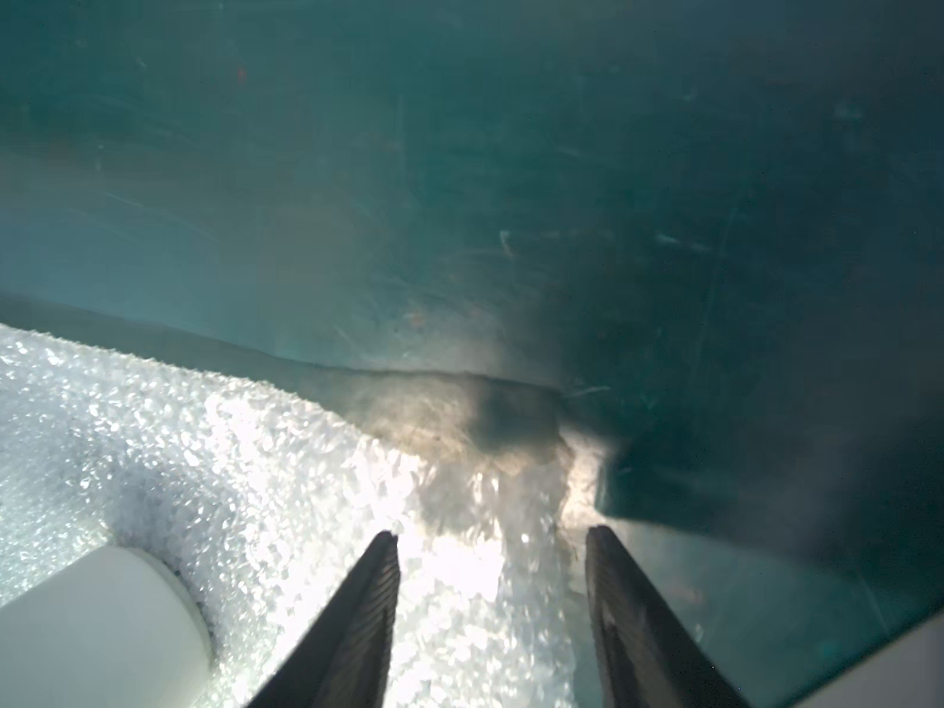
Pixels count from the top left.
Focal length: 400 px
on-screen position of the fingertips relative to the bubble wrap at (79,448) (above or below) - Below
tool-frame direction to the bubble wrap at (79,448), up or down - Down
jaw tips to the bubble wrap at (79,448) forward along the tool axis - 82 mm
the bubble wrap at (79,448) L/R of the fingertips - Left
